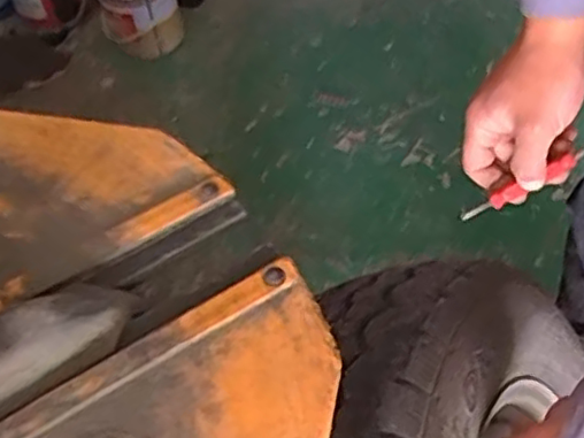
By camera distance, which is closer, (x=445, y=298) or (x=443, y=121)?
(x=445, y=298)

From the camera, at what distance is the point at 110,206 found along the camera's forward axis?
0.425 m

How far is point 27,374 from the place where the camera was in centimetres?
35.7

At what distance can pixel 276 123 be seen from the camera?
1390 millimetres

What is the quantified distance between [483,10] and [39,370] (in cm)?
138.4

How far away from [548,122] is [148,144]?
0.278 meters

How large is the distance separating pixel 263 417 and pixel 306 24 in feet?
4.195

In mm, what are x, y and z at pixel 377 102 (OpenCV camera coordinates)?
(166, -225, 1401)

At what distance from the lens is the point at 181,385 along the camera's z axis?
1.168 ft

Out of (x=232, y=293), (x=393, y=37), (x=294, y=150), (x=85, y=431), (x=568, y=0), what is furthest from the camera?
(x=393, y=37)

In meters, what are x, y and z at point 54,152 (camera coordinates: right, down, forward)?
(-0.150, -0.042, 0.451)

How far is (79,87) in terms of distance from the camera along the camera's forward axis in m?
1.452

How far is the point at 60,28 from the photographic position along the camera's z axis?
1560 millimetres

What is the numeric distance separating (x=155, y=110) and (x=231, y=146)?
0.173m

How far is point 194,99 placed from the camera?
140.6 cm

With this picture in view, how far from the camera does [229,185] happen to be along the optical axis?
0.431 meters

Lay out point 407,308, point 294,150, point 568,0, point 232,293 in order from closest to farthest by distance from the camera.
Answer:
1. point 232,293
2. point 568,0
3. point 407,308
4. point 294,150

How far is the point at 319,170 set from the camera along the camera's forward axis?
131.3 centimetres

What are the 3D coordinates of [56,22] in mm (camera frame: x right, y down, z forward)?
(-506, -422, 1548)

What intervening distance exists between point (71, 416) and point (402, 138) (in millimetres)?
1073

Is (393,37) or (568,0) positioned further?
(393,37)

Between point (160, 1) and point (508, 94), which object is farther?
point (160, 1)
